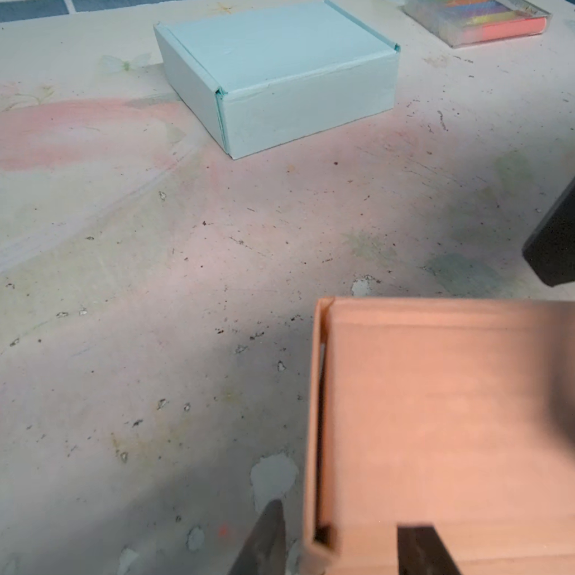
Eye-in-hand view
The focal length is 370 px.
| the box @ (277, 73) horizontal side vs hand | left |
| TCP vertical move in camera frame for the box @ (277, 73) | up |
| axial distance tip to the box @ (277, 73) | 22.7 cm |
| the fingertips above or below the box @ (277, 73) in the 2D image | below |
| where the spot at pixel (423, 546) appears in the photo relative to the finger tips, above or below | below |
